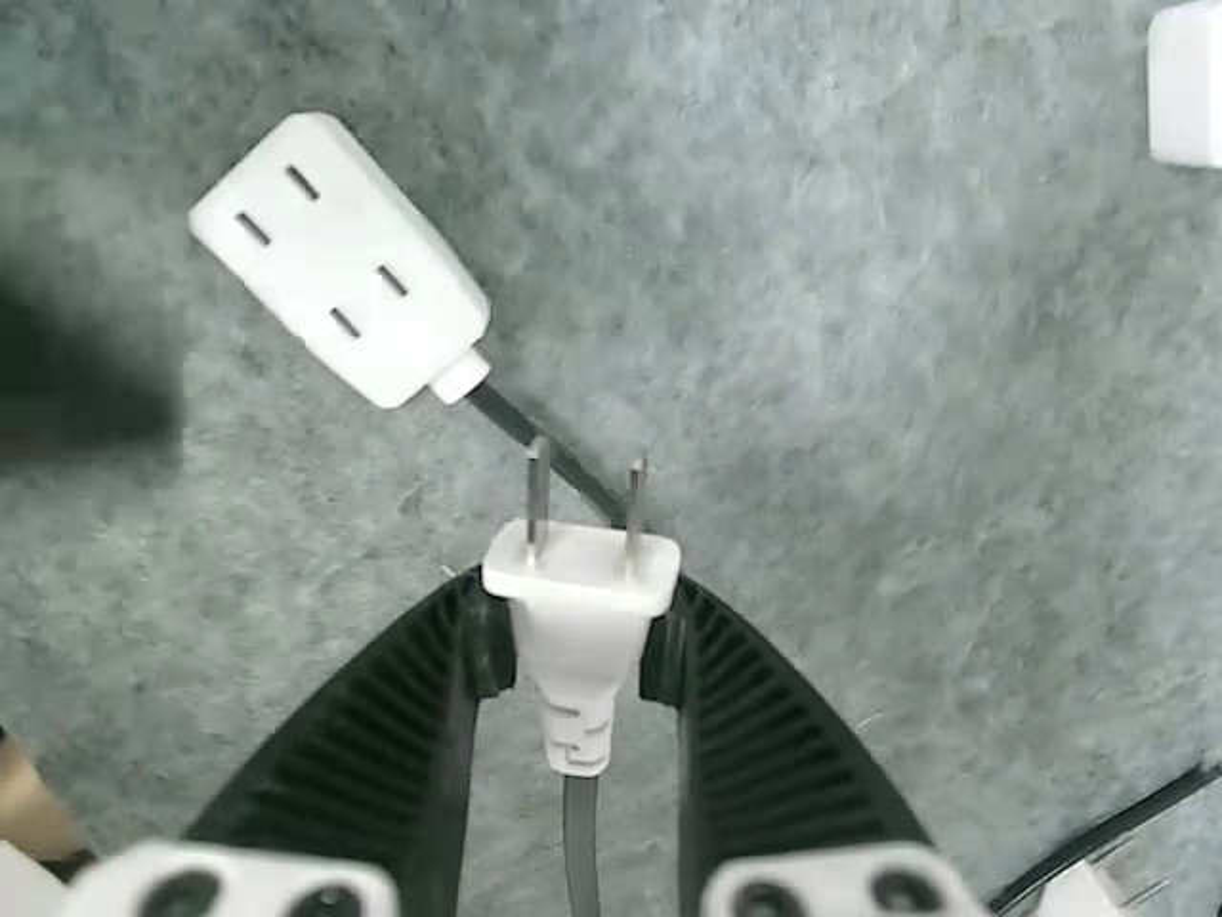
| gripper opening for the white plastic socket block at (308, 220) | 3.2 cm. |
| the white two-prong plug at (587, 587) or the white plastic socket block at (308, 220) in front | The white two-prong plug. |
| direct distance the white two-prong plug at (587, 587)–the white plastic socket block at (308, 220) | 8.8 cm. |
